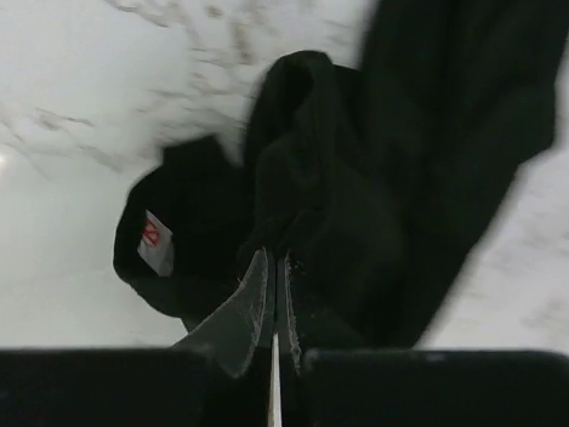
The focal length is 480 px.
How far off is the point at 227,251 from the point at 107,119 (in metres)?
0.091

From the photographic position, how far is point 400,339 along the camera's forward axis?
0.293 m

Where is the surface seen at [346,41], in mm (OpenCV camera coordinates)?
(36, -100, 274)

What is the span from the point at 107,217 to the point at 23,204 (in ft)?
0.134

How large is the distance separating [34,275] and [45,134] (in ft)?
0.251

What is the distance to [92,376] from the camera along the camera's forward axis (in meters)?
0.034

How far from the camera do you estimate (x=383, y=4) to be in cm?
26.2

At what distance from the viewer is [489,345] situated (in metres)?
0.436

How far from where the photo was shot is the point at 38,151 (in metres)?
0.229

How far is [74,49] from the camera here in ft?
0.721

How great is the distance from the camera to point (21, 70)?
214 millimetres

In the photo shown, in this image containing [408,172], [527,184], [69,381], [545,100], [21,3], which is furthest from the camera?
[527,184]

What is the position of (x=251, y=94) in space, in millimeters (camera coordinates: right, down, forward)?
(-18, -67, 262)

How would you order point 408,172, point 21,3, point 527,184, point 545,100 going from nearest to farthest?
point 21,3 < point 408,172 < point 545,100 < point 527,184

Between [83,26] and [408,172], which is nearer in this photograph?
[83,26]

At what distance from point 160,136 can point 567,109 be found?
12.39 inches

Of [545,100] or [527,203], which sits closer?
[545,100]

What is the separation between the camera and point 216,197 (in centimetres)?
25.6

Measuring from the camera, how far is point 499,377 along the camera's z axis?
33mm

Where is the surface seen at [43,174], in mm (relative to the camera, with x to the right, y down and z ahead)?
(-120, -20, 234)

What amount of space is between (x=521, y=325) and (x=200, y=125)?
1.183 feet

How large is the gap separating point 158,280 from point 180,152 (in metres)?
0.079

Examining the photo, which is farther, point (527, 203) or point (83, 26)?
point (527, 203)
